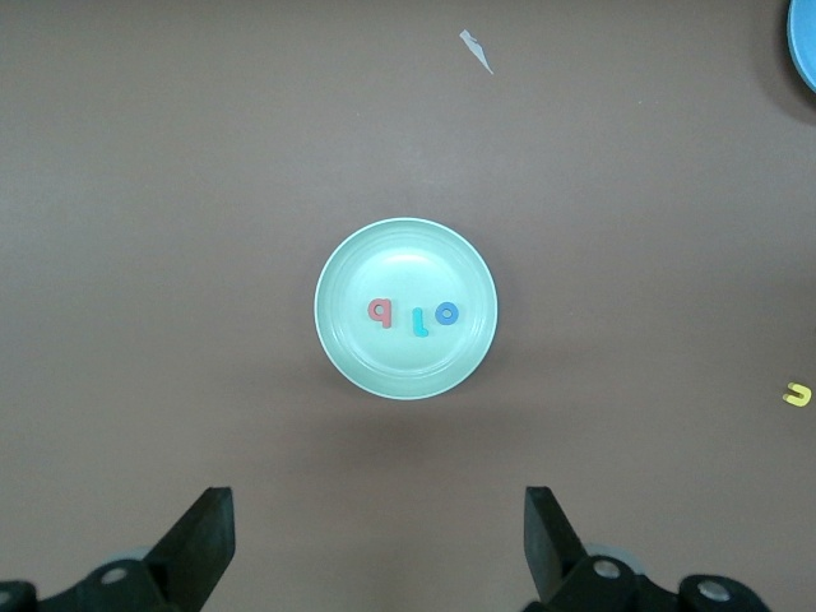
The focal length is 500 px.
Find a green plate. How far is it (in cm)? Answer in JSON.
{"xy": [406, 305], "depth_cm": 55.0}
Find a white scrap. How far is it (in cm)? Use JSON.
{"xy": [466, 37], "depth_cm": 52.3}
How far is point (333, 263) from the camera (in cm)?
53.2
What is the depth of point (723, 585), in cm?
9.5
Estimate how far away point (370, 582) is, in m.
0.592
